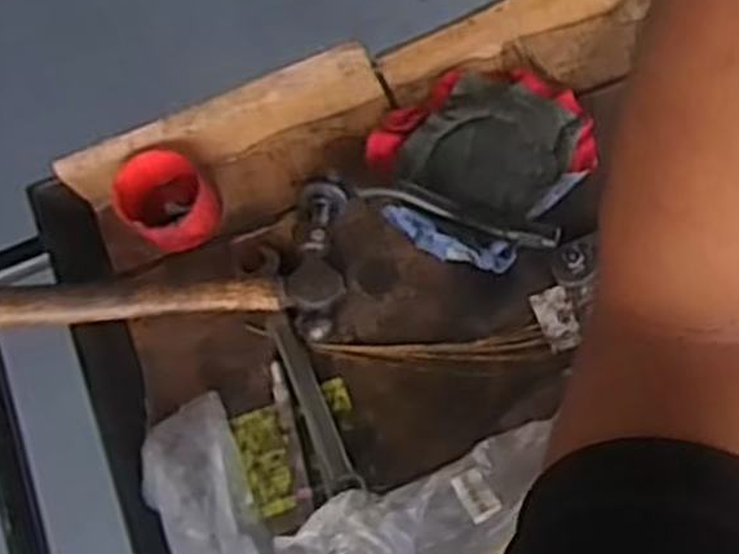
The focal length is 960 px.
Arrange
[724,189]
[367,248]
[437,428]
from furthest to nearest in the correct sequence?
1. [367,248]
2. [437,428]
3. [724,189]

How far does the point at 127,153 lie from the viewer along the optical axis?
835 millimetres

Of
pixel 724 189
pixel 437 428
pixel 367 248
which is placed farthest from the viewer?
pixel 367 248

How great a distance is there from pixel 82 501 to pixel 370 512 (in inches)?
10.95

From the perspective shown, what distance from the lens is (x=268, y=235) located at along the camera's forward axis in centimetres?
81.4

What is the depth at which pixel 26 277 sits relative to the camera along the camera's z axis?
853 millimetres

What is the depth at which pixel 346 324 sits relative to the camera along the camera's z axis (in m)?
0.770

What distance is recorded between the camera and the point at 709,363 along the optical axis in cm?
22.9

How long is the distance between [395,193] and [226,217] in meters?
0.150

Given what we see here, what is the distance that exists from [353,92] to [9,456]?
0.380m

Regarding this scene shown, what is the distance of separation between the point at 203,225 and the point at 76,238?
102 mm

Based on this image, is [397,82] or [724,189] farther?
[397,82]

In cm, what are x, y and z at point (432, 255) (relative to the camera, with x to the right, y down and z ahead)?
(5.1, -1.7, 76.1)

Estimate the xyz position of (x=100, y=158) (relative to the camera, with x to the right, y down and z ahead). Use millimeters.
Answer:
(-203, -91, 840)

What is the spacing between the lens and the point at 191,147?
830mm

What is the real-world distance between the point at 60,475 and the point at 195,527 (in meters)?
0.154

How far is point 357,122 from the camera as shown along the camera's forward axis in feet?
2.751

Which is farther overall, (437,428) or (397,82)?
(397,82)

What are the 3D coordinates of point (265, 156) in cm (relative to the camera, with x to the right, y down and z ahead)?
(-7.8, -9.6, 83.2)

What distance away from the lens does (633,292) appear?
0.807ft

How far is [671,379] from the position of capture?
0.229 meters

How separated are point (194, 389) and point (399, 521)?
219 mm
